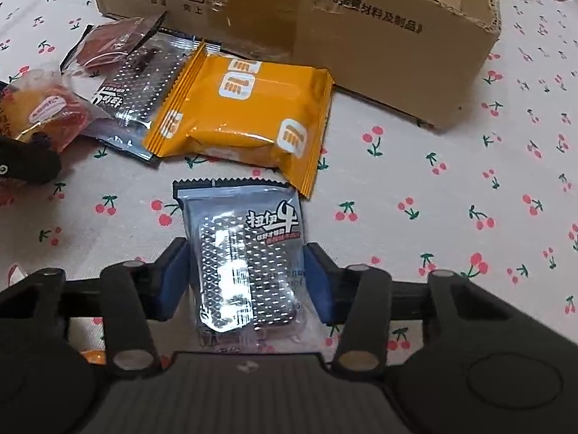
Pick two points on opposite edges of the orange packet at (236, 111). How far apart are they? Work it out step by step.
Physical span ≈ 8.1 cm
Endpoints: (169, 93), (323, 135)
Span in the image = √((323 - 169)² + (135 - 93)²) = 160 px
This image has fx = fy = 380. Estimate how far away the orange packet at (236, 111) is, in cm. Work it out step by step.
Depth = focal length · physical span / span in the image = 380 · 8.1 / 160 = 19.2 cm
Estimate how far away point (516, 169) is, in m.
0.193
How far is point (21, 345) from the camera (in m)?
0.053
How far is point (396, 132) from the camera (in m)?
0.204
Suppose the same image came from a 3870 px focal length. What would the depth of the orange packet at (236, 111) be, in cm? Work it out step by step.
Depth = focal length · physical span / span in the image = 3870 · 8.1 / 160 = 195.9 cm
